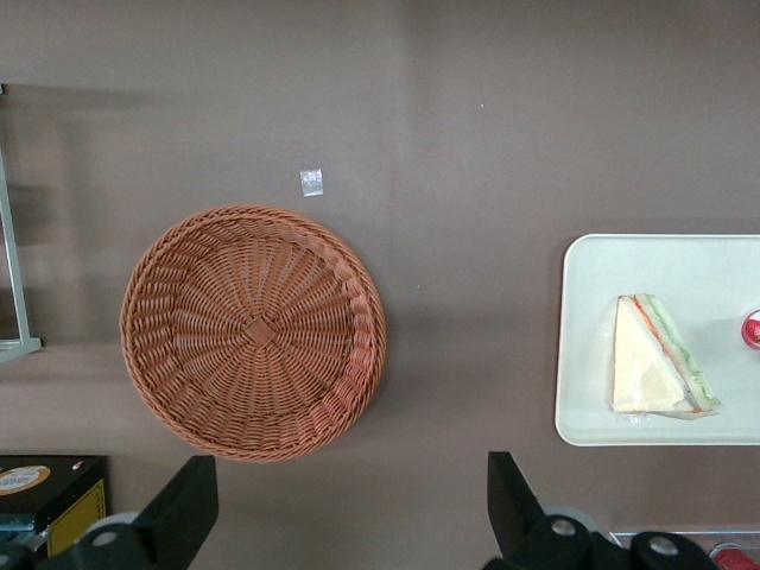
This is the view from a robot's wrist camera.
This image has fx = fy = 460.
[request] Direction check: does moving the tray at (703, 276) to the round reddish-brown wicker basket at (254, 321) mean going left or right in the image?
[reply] Left.
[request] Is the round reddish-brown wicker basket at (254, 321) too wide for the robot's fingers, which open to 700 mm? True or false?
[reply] False.
